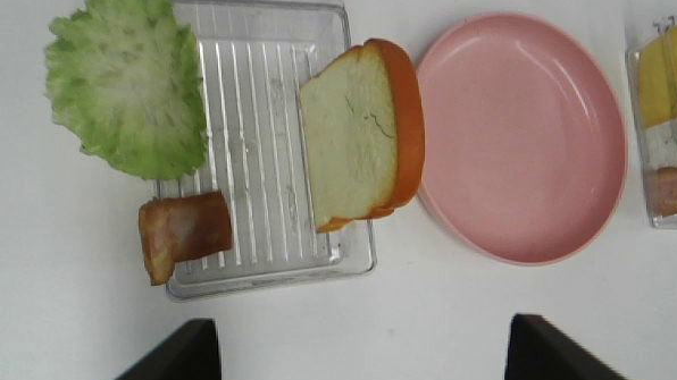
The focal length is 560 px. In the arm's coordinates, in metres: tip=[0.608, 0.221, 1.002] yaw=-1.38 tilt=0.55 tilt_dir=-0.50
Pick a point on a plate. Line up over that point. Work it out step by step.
Plate: pixel (524, 177)
Where the gripper would land: (202, 274)
Error right in the picture ≈ 0.263 m
Error up in the picture ≈ 0.080 m
Picture right, in the arm's axes = (cos(yaw), sin(yaw)) = (cos(-1.38), sin(-1.38)) = (0.190, -0.982)
Picture up, in the arm's axes = (-sin(yaw), cos(yaw)) = (0.982, 0.190)
Move = error right × picture right + error up × picture up = 0.263 × (0.190, -0.982) + 0.080 × (0.982, 0.190) = (0.129, -0.243) m
Goal = tip + move = (0.608, 0.221) + (0.129, -0.243) = (0.737, -0.022) m
Length of the move = √(0.129² + (-0.243)²) = 0.275 m
Lined up already (within 0.02 m)? 0.275 ≥ 0.02, so no
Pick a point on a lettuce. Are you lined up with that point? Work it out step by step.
Lettuce: pixel (122, 62)
Where the gripper would land: (202, 274)
Error right in the picture ≈ -0.052 m
Error up in the picture ≈ 0.121 m
Picture right, in the arm's axes = (cos(yaw), sin(yaw)) = (cos(-1.38), sin(-1.38)) = (0.190, -0.982)
Picture up, in the arm's axes = (-sin(yaw), cos(yaw)) = (0.982, 0.190)
Move = error right × picture right + error up × picture up = -0.052 × (0.190, -0.982) + 0.121 × (0.982, 0.190) = (0.109, 0.074) m
Goal = tip + move = (0.608, 0.221) + (0.109, 0.074) = (0.717, 0.295) m
Length of the move = √(0.109² + 0.074²) = 0.132 m
Lined up (within 0.02 m)? 0.132 ≥ 0.02, so no
